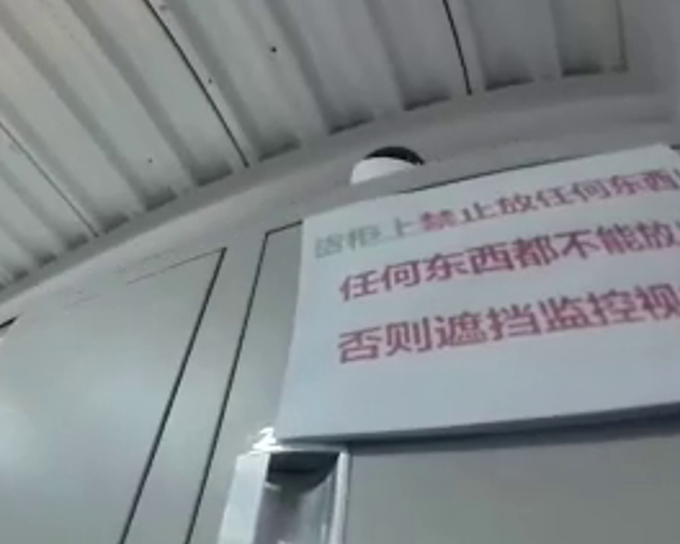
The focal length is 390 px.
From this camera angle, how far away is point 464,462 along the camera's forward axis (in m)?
0.113

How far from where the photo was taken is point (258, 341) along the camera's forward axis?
0.589ft

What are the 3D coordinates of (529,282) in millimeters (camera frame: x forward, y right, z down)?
(160, 73, 1)

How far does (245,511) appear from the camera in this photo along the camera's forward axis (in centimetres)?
11.1

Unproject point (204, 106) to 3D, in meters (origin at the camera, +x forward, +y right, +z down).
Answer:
(1.229, -0.390, -0.546)

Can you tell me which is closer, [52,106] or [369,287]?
[369,287]

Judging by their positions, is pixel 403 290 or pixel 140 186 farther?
pixel 140 186

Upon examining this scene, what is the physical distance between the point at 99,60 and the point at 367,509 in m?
1.429

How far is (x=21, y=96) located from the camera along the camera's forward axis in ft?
3.576

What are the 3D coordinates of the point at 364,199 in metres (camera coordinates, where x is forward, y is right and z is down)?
(0.251, 0.015, -0.043)

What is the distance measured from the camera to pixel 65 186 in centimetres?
132.7

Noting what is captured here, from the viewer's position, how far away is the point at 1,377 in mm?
245

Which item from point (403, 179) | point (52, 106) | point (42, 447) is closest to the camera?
point (42, 447)

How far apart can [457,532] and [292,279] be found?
144 millimetres

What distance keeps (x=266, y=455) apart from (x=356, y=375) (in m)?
0.044

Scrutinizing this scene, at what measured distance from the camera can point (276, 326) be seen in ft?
0.606

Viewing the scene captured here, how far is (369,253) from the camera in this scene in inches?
7.99

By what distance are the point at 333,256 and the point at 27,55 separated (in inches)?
57.39

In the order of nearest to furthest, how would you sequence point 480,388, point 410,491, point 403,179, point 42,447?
point 410,491 → point 480,388 → point 42,447 → point 403,179

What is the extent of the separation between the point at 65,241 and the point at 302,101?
115.0cm

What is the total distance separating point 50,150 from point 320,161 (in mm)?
989

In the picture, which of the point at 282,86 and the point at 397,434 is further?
the point at 282,86

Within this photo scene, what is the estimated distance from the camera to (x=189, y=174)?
1.361 meters
